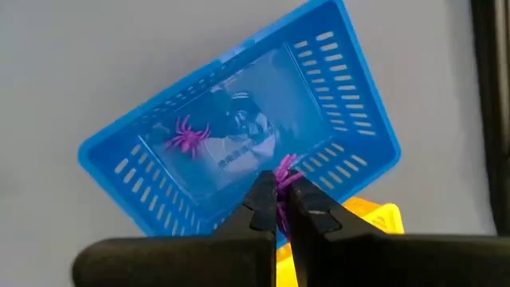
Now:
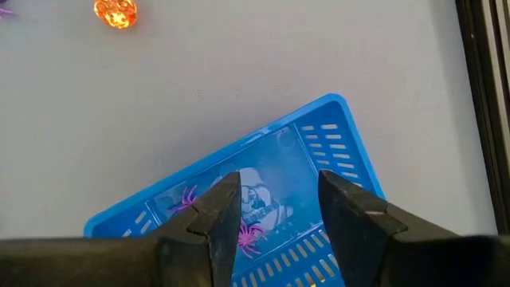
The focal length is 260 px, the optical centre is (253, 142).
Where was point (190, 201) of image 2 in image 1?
[185, 130]
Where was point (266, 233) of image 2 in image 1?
[267, 159]
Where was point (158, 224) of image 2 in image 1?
[157, 160]
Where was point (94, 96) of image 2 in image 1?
[63, 21]
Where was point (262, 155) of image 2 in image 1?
[255, 78]
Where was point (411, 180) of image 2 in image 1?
[406, 98]
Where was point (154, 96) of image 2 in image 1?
[131, 19]
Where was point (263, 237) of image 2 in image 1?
[262, 164]
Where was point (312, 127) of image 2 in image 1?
[306, 43]
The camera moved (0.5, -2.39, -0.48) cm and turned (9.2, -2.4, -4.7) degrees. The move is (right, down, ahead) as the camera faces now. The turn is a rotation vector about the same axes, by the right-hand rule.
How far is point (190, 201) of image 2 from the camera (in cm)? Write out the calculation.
Same point in image 1: (185, 130)
Lens distortion: small
Corrected for the turn = (185, 130) rotated by (-9.2, 2.4, 4.7) degrees = (196, 167)
Shift in y = 167 - 201 = -34 px
Pixels from centre = 167 - 142 = 25 px
Depth = (focal length × move down - pixels from centre × move ahead) / shift = (260 × (-2.39) - 25 × (-0.48)) / (-34) = (-621.4 - (-12)) / (-34) = -609.4 / (-34) = 17.9 cm
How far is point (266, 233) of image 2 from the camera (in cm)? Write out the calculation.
Same point in image 1: (267, 159)
Lens distortion: small
Corrected for the turn = (267, 159) rotated by (-9.2, 2.4, 4.7) degrees = (275, 203)
Shift in y = 203 - 233 = -30 px
Pixels from centre = 203 - 142 = 61 px
Depth = (focal length × move down - pixels from centre × move ahead) / shift = (260 × (-2.39) - 61 × (-0.48)) / (-30) = (-621.4 - (-29.28)) / (-30) = -592.12 / (-30) = 19.7 cm
